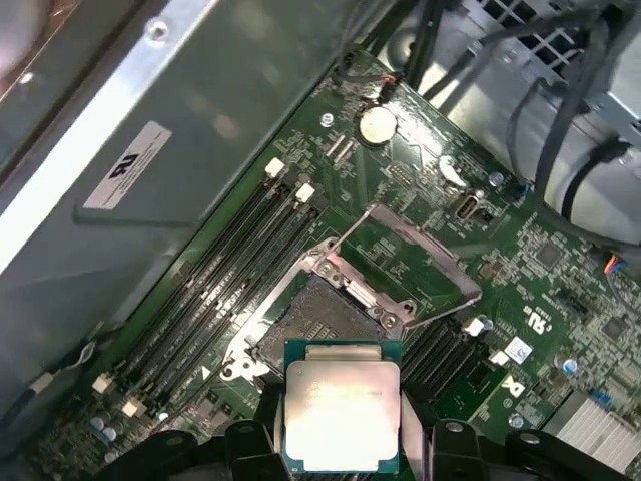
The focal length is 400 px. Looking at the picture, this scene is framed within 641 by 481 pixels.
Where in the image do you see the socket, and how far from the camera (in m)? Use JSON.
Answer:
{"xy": [321, 321], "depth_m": 0.223}

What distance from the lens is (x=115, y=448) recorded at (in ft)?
0.754

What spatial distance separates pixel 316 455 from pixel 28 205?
12.8cm

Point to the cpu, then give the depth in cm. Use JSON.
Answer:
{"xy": [341, 417], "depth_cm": 14.9}

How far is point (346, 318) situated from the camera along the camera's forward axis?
223 mm

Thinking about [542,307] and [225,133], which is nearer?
[225,133]

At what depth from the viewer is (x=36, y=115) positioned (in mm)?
73

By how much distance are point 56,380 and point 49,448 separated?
0.068 m

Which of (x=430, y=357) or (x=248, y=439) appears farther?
(x=430, y=357)

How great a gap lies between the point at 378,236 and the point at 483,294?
7.0cm

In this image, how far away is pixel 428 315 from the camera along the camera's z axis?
0.745 feet

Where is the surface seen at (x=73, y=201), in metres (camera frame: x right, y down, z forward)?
(-0.063, -0.011, 0.100)

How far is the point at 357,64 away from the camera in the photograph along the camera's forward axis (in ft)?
0.725

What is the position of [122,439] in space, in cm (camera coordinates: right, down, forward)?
(-11.5, 11.3, 23.0)

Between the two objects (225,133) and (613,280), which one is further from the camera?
(613,280)

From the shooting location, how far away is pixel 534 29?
0.681 ft

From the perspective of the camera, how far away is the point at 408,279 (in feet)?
0.744

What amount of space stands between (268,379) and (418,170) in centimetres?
14.5

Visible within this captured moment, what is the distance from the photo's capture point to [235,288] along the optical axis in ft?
0.735
